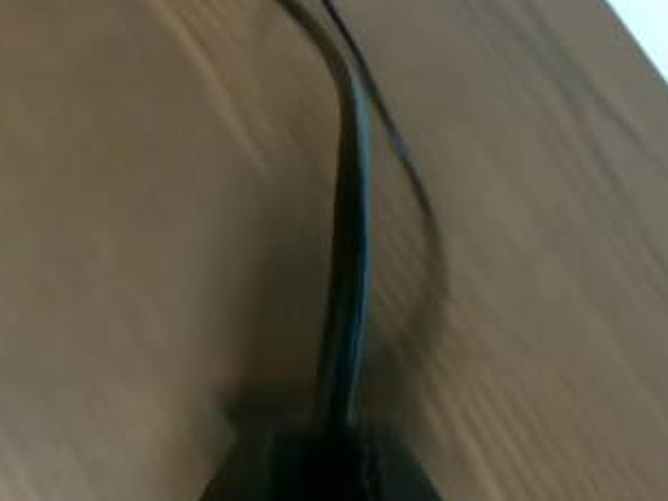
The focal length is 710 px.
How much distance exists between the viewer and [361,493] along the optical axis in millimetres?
77

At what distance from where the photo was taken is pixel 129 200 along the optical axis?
1.111 feet

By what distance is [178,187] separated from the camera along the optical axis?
35.1 cm

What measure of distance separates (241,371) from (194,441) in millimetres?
38

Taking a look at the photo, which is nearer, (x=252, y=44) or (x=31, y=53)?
(x=31, y=53)

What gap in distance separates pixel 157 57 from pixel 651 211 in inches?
13.78

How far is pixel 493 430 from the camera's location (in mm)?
384

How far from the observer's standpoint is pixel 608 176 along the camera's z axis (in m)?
0.49

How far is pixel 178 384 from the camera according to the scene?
32.1cm

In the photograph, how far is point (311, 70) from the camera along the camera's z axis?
40.9 centimetres

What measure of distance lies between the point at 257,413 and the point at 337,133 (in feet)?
0.54

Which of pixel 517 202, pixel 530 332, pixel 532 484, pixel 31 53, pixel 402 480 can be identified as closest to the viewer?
pixel 402 480

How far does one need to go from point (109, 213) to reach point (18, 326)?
0.07 meters

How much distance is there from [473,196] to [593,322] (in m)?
0.11

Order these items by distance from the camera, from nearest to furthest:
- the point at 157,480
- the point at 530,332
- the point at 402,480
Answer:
the point at 402,480, the point at 157,480, the point at 530,332

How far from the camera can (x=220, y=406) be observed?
1.071 feet

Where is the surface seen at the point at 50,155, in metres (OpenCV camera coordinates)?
(-0.134, -0.045, 0.329)

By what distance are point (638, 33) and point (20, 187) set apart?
0.47m

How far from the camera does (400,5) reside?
45.7cm

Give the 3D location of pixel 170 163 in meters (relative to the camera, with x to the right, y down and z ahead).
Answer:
(-0.083, -0.044, 0.353)

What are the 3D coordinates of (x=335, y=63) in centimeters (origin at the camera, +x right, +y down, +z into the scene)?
(0.0, -11.0, 41.0)

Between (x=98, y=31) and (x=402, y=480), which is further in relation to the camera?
(x=98, y=31)
